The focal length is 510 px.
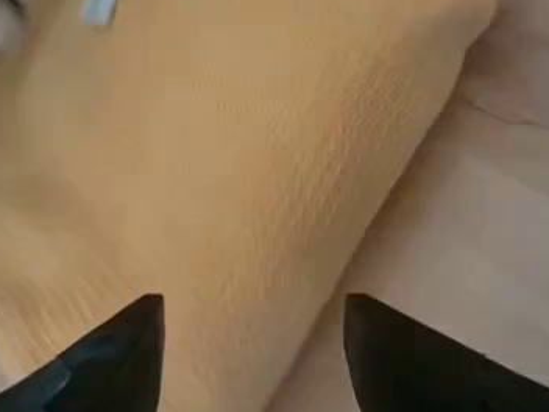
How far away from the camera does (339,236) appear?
0.145m

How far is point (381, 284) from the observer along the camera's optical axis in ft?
0.476

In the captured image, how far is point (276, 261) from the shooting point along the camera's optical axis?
0.147 metres

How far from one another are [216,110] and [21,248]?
4.13 inches

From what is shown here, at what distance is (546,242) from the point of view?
0.131 metres

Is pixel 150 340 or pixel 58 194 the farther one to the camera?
pixel 58 194

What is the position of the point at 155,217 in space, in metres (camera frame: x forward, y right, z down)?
(0.182, -0.044, 0.004)

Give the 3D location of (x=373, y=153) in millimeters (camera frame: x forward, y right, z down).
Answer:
(145, 27, -14)

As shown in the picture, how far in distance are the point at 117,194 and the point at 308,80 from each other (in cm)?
8.9

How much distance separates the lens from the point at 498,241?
0.136 meters

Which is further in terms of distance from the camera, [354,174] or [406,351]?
[354,174]

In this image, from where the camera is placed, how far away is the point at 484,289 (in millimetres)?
133

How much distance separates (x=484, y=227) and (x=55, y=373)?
11.3 cm

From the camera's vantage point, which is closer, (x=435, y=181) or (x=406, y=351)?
(x=406, y=351)

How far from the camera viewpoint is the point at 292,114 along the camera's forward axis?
15.7cm

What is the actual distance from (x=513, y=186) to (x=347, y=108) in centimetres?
4.8

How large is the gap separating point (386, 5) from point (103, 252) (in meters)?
0.129

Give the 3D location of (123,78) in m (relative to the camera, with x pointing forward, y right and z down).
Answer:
(0.214, -0.065, -0.055)

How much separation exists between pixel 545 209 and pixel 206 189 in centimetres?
9.7

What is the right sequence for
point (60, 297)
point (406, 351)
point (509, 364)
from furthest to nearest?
point (60, 297)
point (509, 364)
point (406, 351)

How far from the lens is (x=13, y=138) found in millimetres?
243

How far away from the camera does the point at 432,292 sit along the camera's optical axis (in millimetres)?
138

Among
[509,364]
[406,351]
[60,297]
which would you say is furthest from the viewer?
[60,297]
